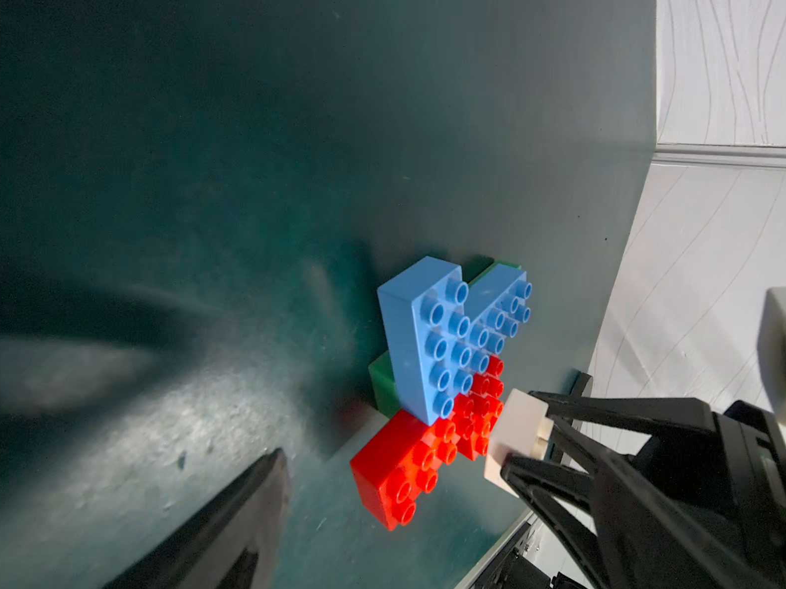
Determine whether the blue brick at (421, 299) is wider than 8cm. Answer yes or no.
No
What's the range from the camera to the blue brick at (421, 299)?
The depth is 13cm.
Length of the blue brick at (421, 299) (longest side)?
It's about 7cm long.
